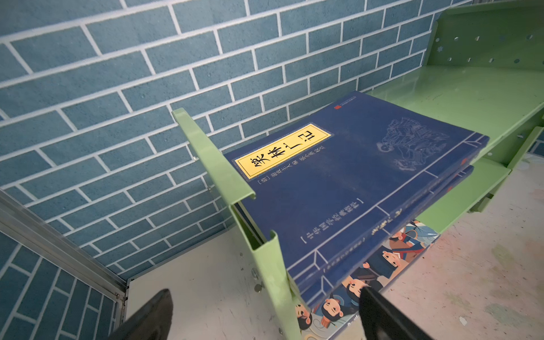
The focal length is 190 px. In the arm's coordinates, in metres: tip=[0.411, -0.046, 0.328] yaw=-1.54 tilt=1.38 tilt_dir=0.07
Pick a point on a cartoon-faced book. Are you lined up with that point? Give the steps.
Cartoon-faced book: at (391, 258)
Where the gripper would land if lowered straight down: (262, 296)
Gap right in the picture ≈ 0.145 m
Gap up in the picture ≈ 0.102 m
Picture right, in the arm's axes = (cos(yaw), sin(yaw)) = (cos(-1.54), sin(-1.54)) = (0.031, -1.000)
Picture up, in the arm's axes = (-sin(yaw), cos(yaw)) = (1.000, 0.031)
Move = gap right × picture right + gap up × picture up = 0.145 × (0.031, -1.000) + 0.102 × (1.000, 0.031) = (0.106, -0.142) m
New position = tip + move = (0.411, -0.046) + (0.106, -0.142) = (0.517, -0.188) m
Distance to move = √(0.106² + (-0.142)²) = 0.177 m
Lined up (within 0.02 m)? 0.177 ≥ 0.02, so no
